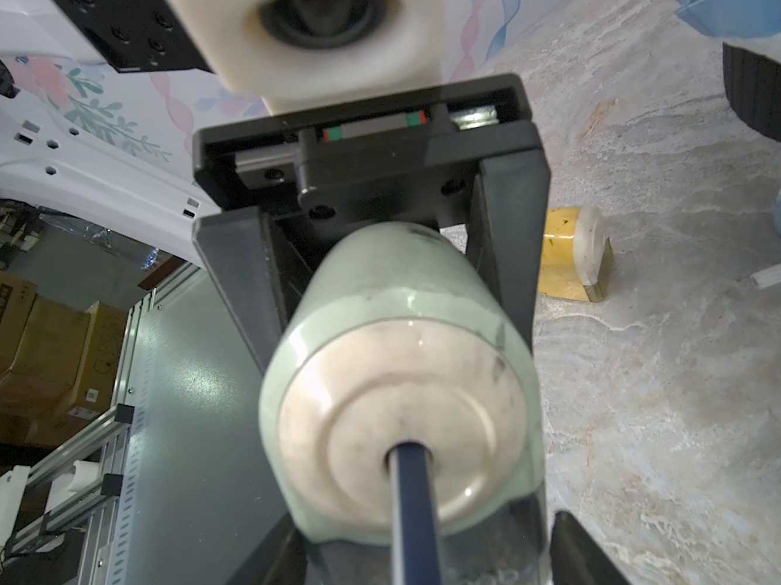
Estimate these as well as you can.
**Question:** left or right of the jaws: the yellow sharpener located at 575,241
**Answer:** right

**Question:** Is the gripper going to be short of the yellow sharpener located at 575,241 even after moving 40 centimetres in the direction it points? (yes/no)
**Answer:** No

